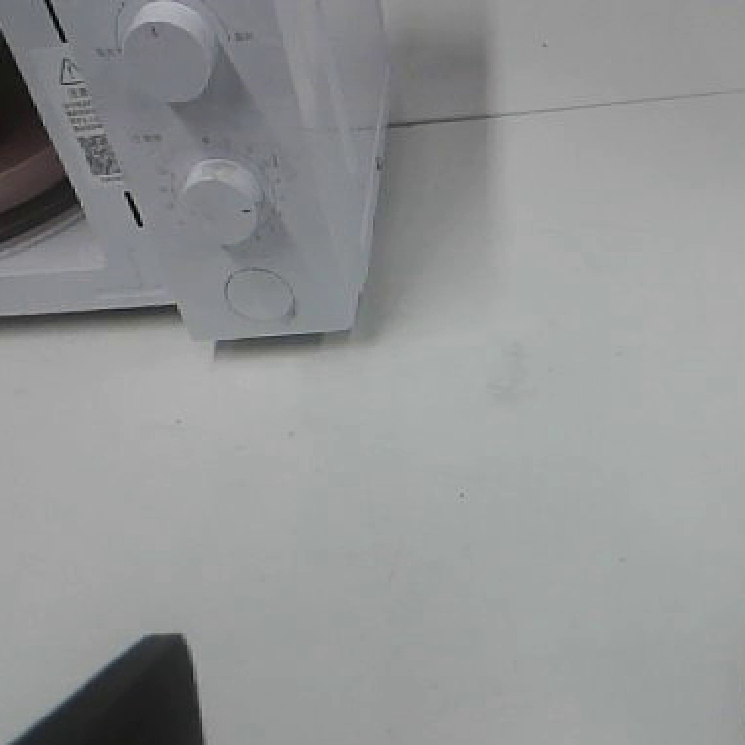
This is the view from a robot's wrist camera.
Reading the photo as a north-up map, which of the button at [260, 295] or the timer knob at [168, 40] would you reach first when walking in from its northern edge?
the timer knob
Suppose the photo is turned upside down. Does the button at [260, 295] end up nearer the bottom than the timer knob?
no
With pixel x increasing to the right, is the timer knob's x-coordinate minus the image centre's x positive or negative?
negative
